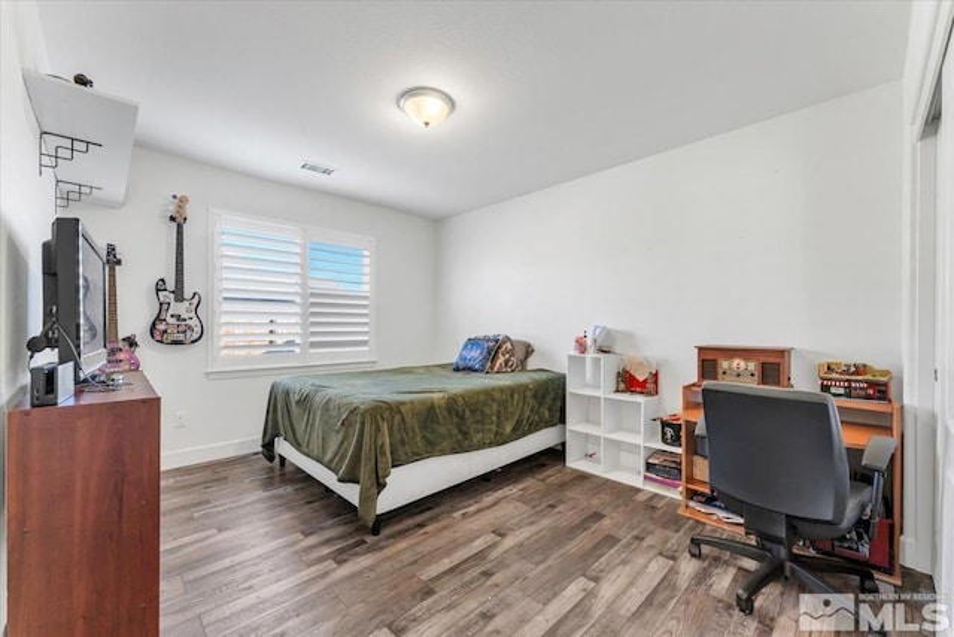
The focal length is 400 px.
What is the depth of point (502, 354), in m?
3.848
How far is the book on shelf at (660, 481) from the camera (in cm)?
290.2
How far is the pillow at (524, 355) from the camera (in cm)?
406.1
